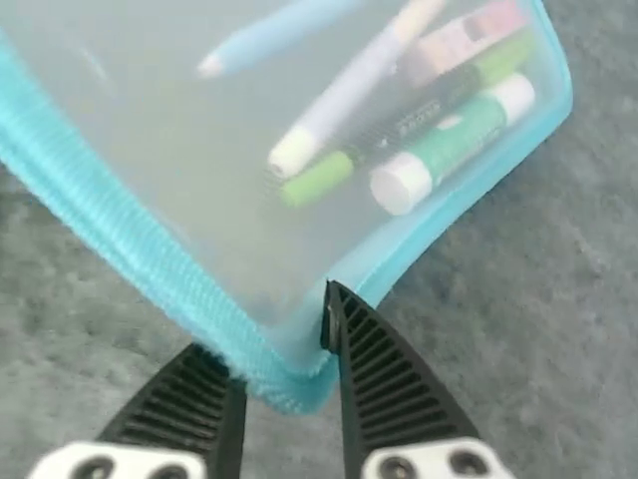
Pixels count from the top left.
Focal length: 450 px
The green glue stick near (404, 180) is approximately 0.019 m in width.
